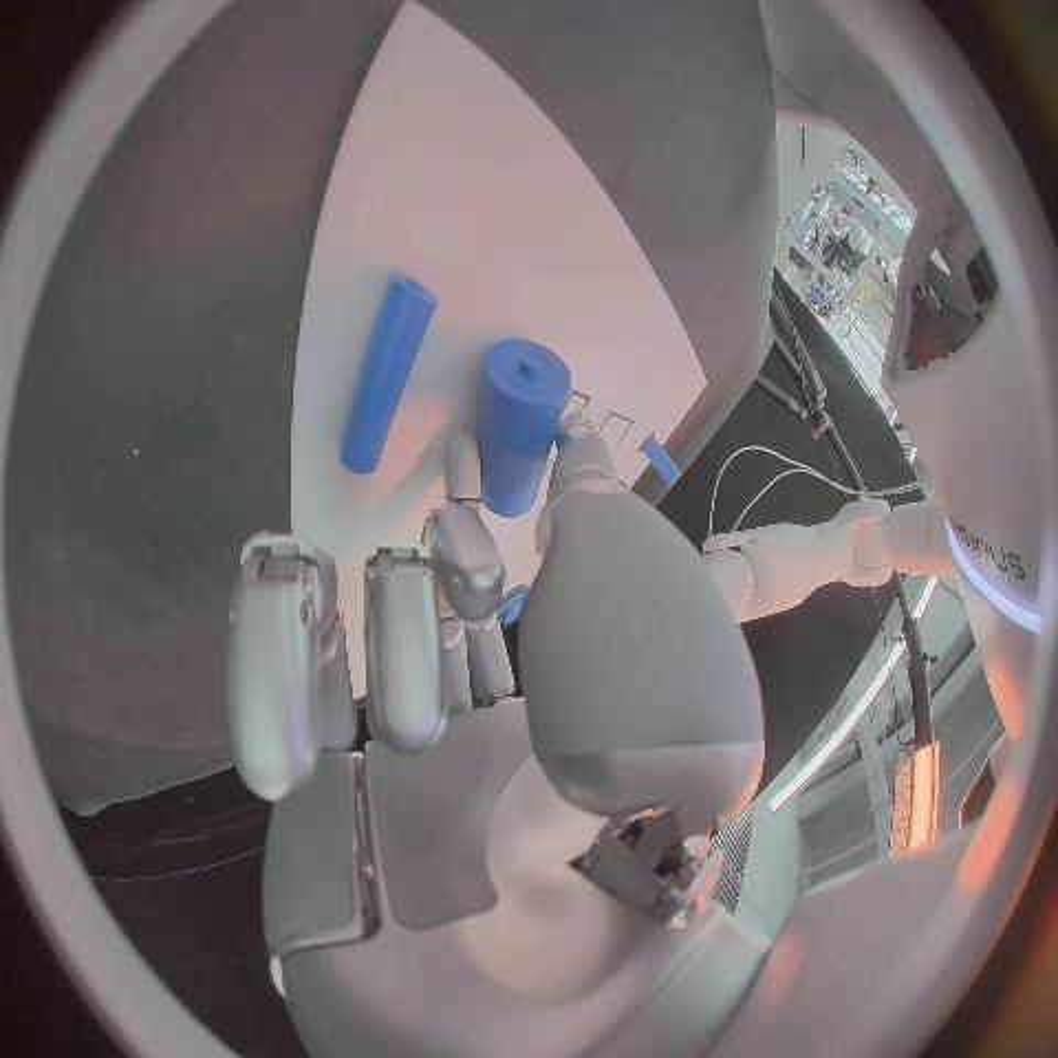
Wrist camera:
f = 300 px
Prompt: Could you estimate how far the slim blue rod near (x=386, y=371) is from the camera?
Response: about 8.1 centimeters

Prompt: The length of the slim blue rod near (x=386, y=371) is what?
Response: about 5.6 centimeters

